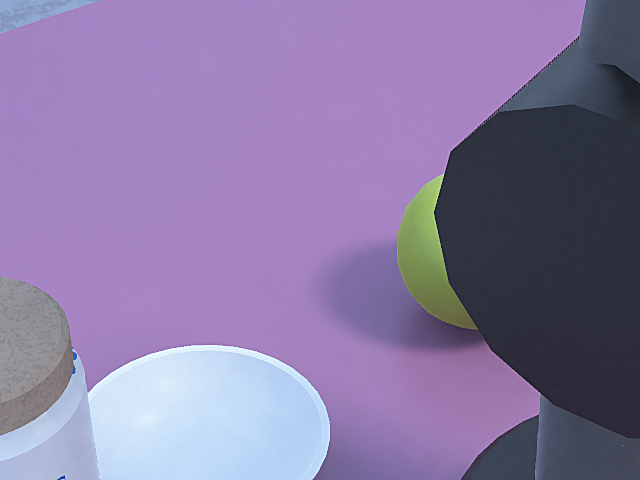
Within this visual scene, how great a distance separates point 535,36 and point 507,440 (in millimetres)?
311

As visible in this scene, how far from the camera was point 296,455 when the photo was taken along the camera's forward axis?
0.645 metres

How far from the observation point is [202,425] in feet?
2.184

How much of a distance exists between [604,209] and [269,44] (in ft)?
1.472

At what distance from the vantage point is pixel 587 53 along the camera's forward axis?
458mm

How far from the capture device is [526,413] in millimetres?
672

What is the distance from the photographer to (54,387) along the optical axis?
19.47 inches

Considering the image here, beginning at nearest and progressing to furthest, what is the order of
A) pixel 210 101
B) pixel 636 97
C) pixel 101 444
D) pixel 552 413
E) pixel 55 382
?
1. pixel 636 97
2. pixel 55 382
3. pixel 552 413
4. pixel 101 444
5. pixel 210 101

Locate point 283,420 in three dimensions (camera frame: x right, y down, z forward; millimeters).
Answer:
(-13, 65, 657)

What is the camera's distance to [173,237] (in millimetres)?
759

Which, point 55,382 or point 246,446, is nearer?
point 55,382

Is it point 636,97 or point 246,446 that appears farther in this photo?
point 246,446

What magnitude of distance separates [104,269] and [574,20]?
0.919 ft

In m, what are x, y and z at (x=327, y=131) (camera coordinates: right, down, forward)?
(0.003, -0.049, 0.816)

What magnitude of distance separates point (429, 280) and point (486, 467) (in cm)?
9.9

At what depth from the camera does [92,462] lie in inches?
20.71

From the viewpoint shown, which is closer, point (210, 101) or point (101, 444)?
point (101, 444)

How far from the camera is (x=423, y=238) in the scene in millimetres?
680

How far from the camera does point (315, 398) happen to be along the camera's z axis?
64.6 centimetres

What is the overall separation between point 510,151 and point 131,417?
0.833ft

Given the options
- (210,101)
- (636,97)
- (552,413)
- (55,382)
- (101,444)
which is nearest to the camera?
(636,97)

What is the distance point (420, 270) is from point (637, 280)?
0.237 metres

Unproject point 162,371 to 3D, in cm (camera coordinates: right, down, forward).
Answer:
(-5.8, 4.8, 66.7)
